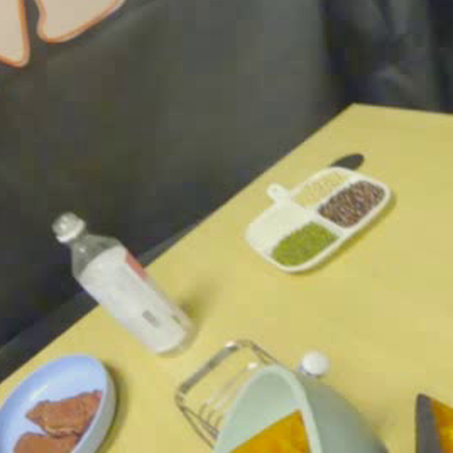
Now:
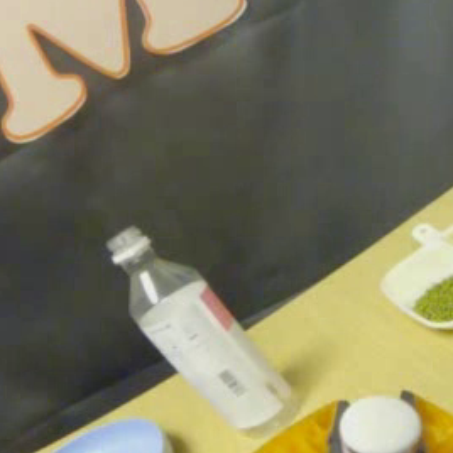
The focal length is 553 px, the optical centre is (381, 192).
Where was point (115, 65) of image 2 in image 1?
[17, 55]
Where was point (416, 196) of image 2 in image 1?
[269, 155]
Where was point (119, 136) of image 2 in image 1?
[21, 114]
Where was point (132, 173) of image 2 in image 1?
[34, 145]
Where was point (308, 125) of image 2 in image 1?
[178, 98]
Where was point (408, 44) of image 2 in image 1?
[263, 24]
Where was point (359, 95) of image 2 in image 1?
[220, 70]
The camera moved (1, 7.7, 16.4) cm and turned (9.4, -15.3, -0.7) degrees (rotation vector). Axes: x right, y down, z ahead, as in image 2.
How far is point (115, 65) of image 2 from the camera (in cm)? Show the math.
Same point in image 1: (17, 55)
Lens distortion: too large to triangulate
Depth by eye: about 66.2 cm
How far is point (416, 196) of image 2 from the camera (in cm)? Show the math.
Same point in image 1: (269, 155)
Lens distortion: too large to triangulate
Depth by eye: about 82.5 cm
